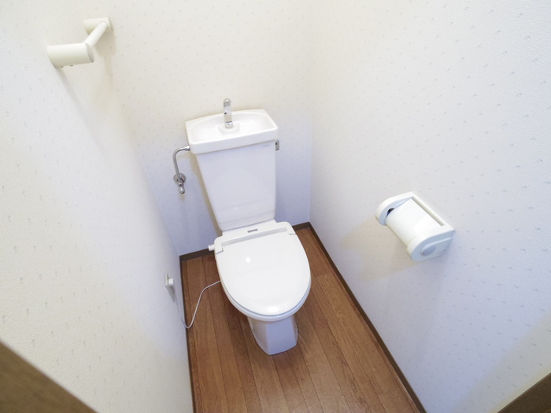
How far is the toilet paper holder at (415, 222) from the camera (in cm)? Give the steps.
Edges: (387, 199), (442, 254)
True size ≈ 21.4 cm
Apparent size = sqrt((442 - 387)^2 + (254 - 199)^2) = 78 px
Focal length ≈ 290 px
Depth = focal length * true size / apparent size = 290 * 21.4 / 78 = 79.6 cm
